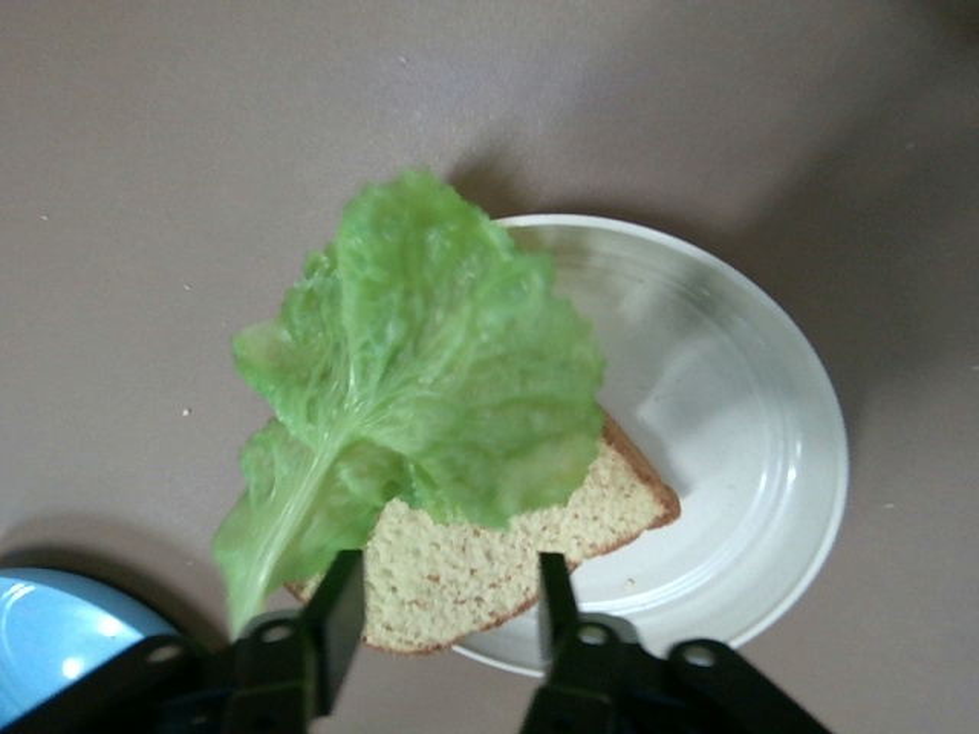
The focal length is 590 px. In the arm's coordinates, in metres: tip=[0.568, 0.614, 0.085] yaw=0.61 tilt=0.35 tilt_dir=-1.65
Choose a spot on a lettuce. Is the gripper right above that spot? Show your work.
Lettuce: at (426, 373)
Going straight down, the gripper lands at: (514, 433)
Error right in the image: about -0.014 m
Error up in the image: about 0.052 m
Image right, in the arm's axes = (cos(yaw), sin(yaw)) = (cos(0.61), sin(0.61)) = (0.820, 0.573)
Image up, in the arm's axes = (-sin(yaw), cos(yaw)) = (-0.573, 0.820)
Move = error right * image right + error up * image up = -0.014 * (0.820, 0.573) + 0.052 * (-0.573, 0.820) = (-0.041, 0.035) m
New position = tip + move = (0.568, 0.614) + (-0.041, 0.035) = (0.527, 0.649) m
Length of the move = sqrt((-0.041)^2 + 0.035^2) = 0.054 m
Lined up (within 0.02 m)? 0.054 >= 0.02, so no
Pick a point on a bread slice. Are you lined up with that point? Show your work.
Bread slice: at (444, 581)
Going straight down, the gripper lands at: (514, 433)
Error right in the image: about -0.021 m
Error up in the image: about -0.049 m
Image right, in the arm's axes = (cos(yaw), sin(yaw)) = (cos(0.61), sin(0.61)) = (0.820, 0.573)
Image up, in the arm's axes = (-sin(yaw), cos(yaw)) = (-0.573, 0.820)
Move = error right * image right + error up * image up = -0.021 * (0.820, 0.573) + (-0.049) * (-0.573, 0.820) = (0.011, -0.052) m
New position = tip + move = (0.568, 0.614) + (0.011, -0.052) = (0.579, 0.562) m
Length of the move = sqrt(0.011^2 + (-0.052)^2) = 0.053 m
Lined up (within 0.02 m)? 0.053 >= 0.02, so no
